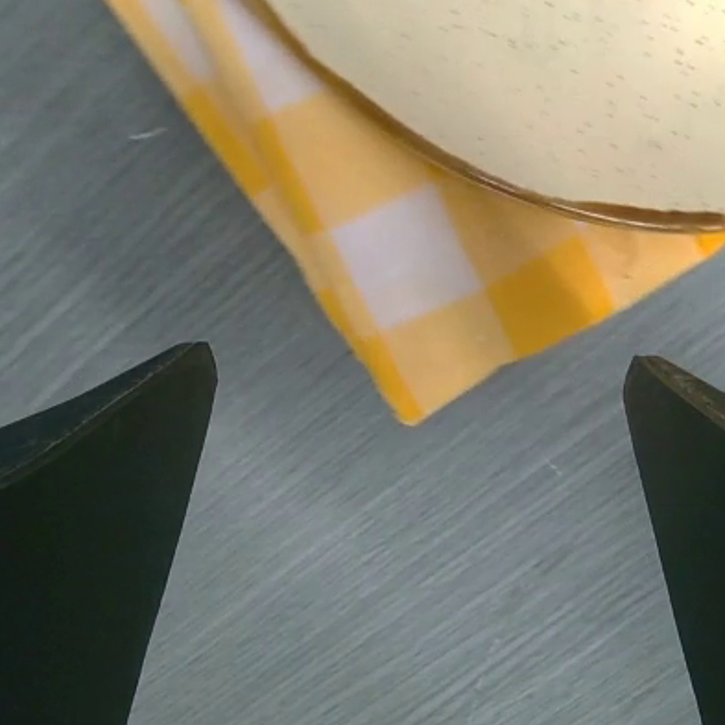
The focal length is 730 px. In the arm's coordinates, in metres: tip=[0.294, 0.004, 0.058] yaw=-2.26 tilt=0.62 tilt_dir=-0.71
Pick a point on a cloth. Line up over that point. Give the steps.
Cloth: pixel (449, 279)
Where the gripper would land: (416, 340)
Offset right in the image ≈ 0.008 m
Offset up in the image ≈ 0.014 m
Image right, in the arm's axes = (cos(yaw), sin(yaw)) = (cos(-2.26), sin(-2.26)) = (-0.636, -0.772)
Image up, in the arm's axes = (-sin(yaw), cos(yaw)) = (0.772, -0.636)
Move = offset right × image right + offset up × image up = 0.008 × (-0.636, -0.772) + 0.014 × (0.772, -0.636) = (0.006, -0.015) m
Target = tip + move = (0.294, 0.004) + (0.006, -0.015) = (0.300, -0.011) m
Length of the move = √(0.006² + (-0.015)²) = 0.016 m
Lined up before moving (within 0.02 m)? 0.016 < 0.02, so yes
